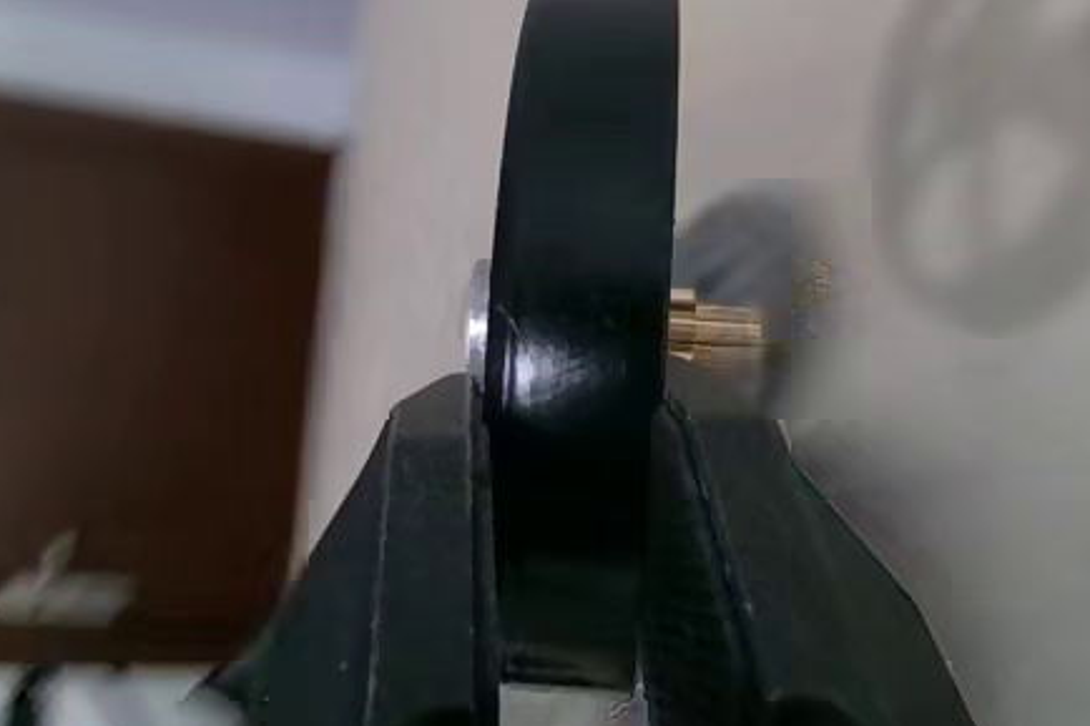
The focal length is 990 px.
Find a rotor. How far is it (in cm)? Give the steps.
Pixel: (586, 302)
Endpoints: (490, 317), (666, 327)
Size in pixels = sqrt((666 - 490)**2 + (327 - 317)**2) = 176 px
Real size ~ 1.5 cm
Depth = focal length * real size / size in pixels = 990 * 1.5 / 176 = 8.4 cm
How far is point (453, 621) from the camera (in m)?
0.064
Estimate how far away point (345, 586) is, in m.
0.067
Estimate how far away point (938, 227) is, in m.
0.205
